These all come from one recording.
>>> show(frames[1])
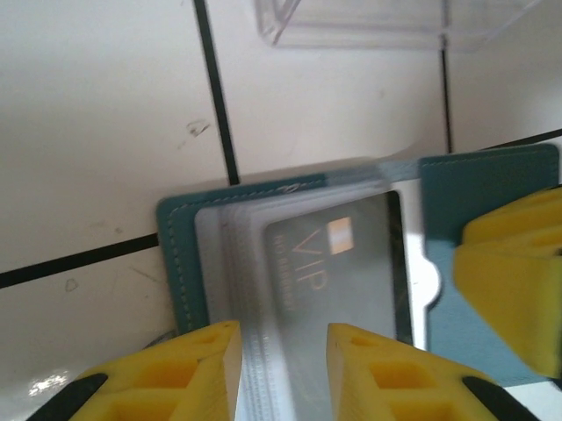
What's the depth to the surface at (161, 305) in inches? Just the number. 4.2
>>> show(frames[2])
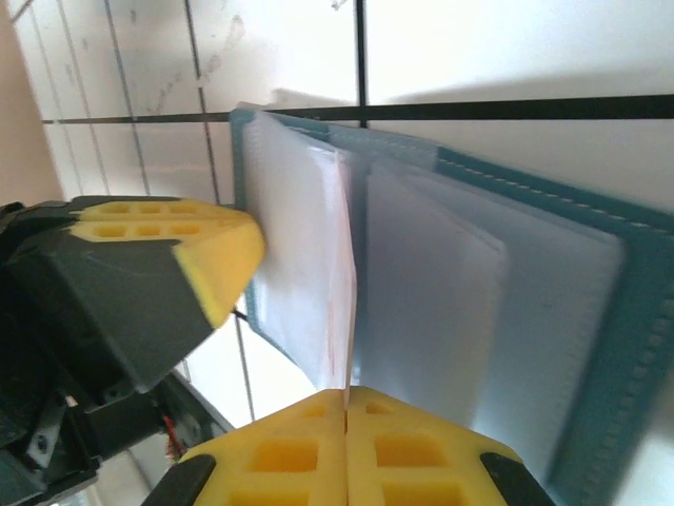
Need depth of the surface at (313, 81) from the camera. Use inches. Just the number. 5.2
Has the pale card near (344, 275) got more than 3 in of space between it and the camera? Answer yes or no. yes
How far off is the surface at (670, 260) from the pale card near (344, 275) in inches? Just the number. 3.2
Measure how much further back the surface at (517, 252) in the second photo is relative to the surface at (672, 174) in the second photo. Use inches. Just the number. 0.8
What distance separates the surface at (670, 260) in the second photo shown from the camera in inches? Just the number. 2.9
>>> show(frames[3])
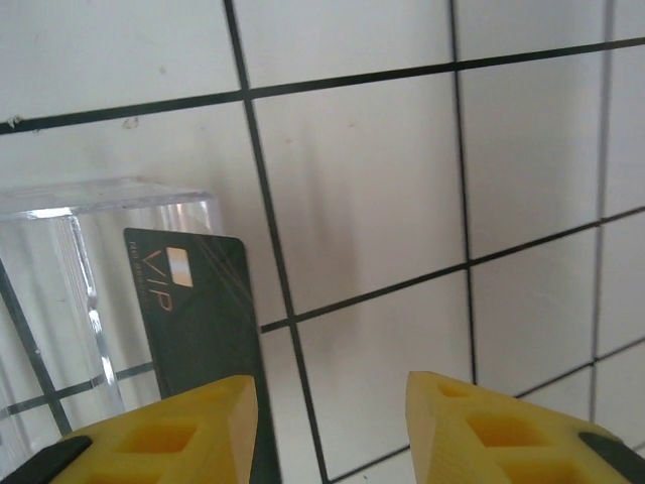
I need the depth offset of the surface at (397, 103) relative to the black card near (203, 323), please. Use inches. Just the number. 2.4
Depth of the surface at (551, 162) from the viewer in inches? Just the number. 8.6
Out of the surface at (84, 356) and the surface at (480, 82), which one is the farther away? surface at (480, 82)
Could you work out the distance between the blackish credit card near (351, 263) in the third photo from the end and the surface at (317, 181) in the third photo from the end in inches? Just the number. 1.2
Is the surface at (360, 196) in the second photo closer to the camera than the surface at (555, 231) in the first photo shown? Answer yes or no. no
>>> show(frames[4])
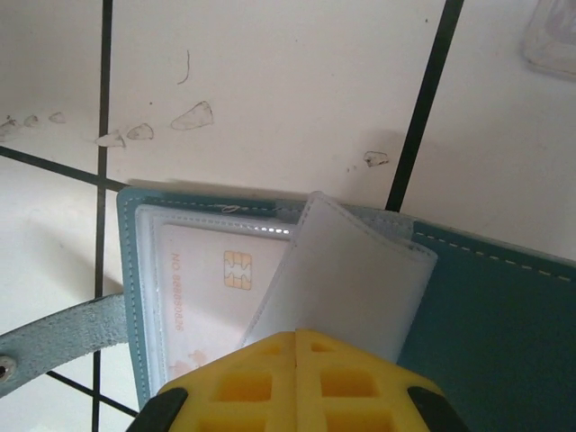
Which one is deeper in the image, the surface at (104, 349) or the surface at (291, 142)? surface at (104, 349)
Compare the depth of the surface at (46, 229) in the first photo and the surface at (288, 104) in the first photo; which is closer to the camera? surface at (46, 229) in the first photo
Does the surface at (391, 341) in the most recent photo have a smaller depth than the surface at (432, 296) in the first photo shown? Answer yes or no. yes
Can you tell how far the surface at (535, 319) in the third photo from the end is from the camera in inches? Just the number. 3.7
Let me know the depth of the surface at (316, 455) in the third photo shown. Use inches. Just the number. 8.1
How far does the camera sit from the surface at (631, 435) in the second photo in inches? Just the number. 3.5
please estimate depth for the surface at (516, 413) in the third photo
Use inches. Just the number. 2.7
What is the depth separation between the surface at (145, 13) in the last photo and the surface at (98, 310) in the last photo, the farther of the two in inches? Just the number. 1.0
